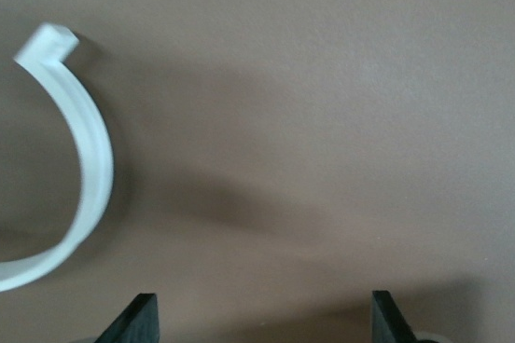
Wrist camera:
Prompt: In the wrist-mounted camera's picture, how far above or below the tool's aim does the white curved strip @ (89, 169) appear?
Response: 5.5 cm up

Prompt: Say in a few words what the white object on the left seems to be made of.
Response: Probably plastic

Prompt: How far across, left or right, is the white curved strip @ (89, 169) from the jaws?
Response: 10.4 cm left

Prompt: How far ahead of your fingertips is the white curved strip @ (89, 169), counting only the way the gripper faces?
Response: 4.6 cm

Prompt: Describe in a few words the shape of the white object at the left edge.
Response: A curved arc with a small bent end

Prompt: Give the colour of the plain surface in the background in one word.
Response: Brown

